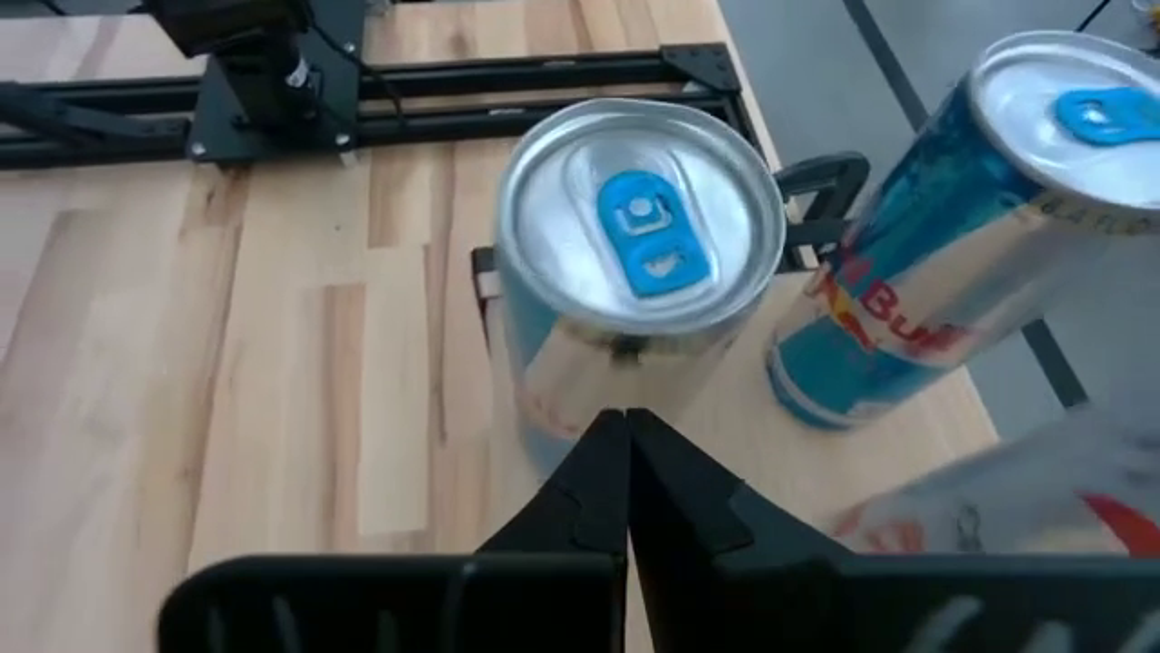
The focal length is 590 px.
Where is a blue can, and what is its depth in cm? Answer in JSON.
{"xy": [1021, 184], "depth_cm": 11.4}
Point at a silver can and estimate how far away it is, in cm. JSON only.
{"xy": [642, 233], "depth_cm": 10.3}
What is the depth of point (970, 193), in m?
0.123
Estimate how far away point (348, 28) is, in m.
0.505
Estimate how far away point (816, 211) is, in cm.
46.4
